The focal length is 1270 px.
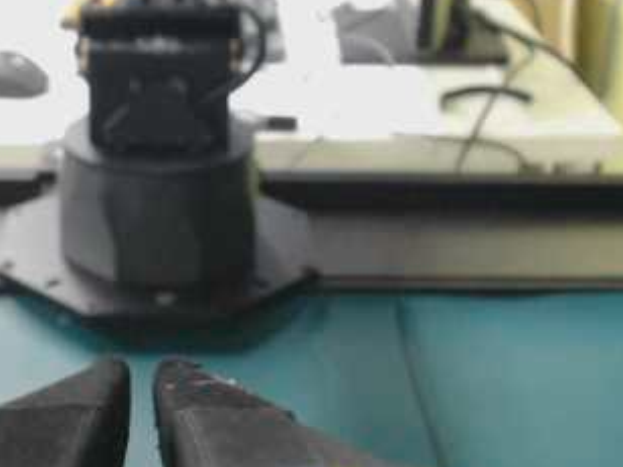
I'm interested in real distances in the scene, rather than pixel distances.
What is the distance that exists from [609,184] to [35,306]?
45.5 cm

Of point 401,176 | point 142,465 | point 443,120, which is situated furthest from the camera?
point 443,120

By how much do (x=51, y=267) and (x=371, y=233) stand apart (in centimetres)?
24.5

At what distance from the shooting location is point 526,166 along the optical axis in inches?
45.59

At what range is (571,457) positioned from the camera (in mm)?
669

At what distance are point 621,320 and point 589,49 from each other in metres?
1.458

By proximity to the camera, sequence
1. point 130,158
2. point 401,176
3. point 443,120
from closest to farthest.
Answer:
point 130,158 < point 401,176 < point 443,120

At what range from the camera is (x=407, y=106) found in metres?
1.217

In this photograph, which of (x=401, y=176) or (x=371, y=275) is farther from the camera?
(x=401, y=176)

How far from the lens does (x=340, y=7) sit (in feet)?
5.096

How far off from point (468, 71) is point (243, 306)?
62.2 cm

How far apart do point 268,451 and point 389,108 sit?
113.0cm

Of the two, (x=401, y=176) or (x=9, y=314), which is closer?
(x=9, y=314)

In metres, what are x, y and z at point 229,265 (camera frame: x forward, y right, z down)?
(0.790, -0.051, 0.020)

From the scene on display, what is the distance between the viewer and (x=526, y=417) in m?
0.705

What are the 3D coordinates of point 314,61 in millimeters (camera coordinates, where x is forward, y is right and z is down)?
(1335, 2, -175)

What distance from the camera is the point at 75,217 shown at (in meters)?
0.768

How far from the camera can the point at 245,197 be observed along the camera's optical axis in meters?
0.776

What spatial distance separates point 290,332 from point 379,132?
399 millimetres

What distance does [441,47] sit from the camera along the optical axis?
138.9cm

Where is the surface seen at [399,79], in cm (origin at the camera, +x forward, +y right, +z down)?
(129.5, 8.6, -15.1)

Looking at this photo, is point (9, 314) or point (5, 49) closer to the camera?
point (9, 314)

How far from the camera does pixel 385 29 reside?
4.825 ft
